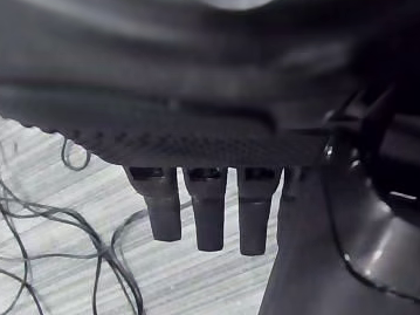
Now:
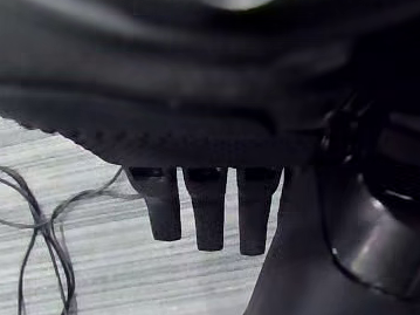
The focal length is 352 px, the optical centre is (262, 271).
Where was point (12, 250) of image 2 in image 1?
[82, 280]
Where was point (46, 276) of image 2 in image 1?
[116, 298]
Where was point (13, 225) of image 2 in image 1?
[79, 257]
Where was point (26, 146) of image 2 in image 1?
[77, 186]
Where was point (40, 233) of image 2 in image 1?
[104, 260]
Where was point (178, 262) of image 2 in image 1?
[233, 259]
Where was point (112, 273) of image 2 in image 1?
[174, 282]
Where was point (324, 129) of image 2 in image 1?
on the gripper
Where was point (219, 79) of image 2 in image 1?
on the gripper
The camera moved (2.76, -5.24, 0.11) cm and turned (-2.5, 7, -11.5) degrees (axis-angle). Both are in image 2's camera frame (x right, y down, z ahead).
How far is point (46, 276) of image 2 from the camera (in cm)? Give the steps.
Same point in image 1: (116, 298)
Lens distortion: small
Corrected for the turn = (116, 298) rotated by (2.5, -7, 11.5) degrees = (62, 248)
Parallax in y = 248 - 276 = -28 px
Pixels from centre = 248 - 271 = -23 px
Depth = (focal length · move down - pixels from centre · move ahead) / parallax = (352 · (-5.24) - (-23) · 0.11) / (-28) = (-1844.48 - (-2.53)) / (-28) = -1841.95 / (-28) = 65.8 cm
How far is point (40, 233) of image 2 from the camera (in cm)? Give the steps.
Same point in image 1: (104, 260)
Lens distortion: small
Corrected for the turn = (104, 260) rotated by (2.5, -7, 11.5) degrees = (56, 205)
Parallax in y = 205 - 233 = -28 px
Pixels from centre = 205 - 271 = -66 px
Depth = (focal length · move down - pixels from centre · move ahead) / parallax = (352 · (-5.24) - (-66) · 0.11) / (-28) = (-1844.48 - (-7.26)) / (-28) = -1837.22 / (-28) = 65.6 cm
